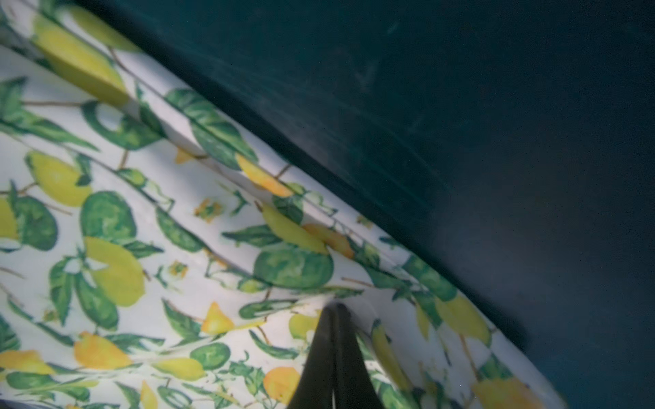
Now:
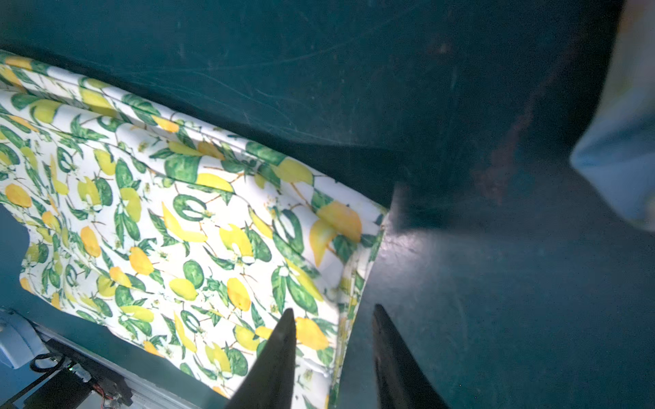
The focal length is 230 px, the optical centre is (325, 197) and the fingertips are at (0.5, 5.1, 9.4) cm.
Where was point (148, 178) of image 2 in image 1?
[197, 263]
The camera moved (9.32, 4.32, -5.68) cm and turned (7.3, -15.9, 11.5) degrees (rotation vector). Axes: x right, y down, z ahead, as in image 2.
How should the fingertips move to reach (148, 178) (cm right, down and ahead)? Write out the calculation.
Match in image 1: (197, 263)
Lens distortion: small
Corrected for the turn = (197, 263) rotated by (-7.3, 15.9, -11.5) degrees = (284, 305)
Disparity in x = 284 - 148 = 136 px
Pixels from centre = 284 - 325 = -41 px
Depth = (focal length * move right - pixels from centre * move ahead) / disparity = (230 * 9.32 - (-41) * (-5.68)) / 136 = (2143.6 - 232.88) / 136 = 1910.72 / 136 = 14.0 cm
Right of the camera = (x - centre x) * depth / focal length = (148 - 325) * 14.0 / 230 = -10.8 cm
Down from the camera = (y - centre y) * depth / focal length = (178 - 197) * 14.0 / 230 = -1.2 cm
Offset = (right, down, depth) - fingertips = (-10.8, -1.2, 14.0) - (0.5, 5.1, 9.4) = (-11.3, -6.3, 4.6) cm
Between the fingers? no
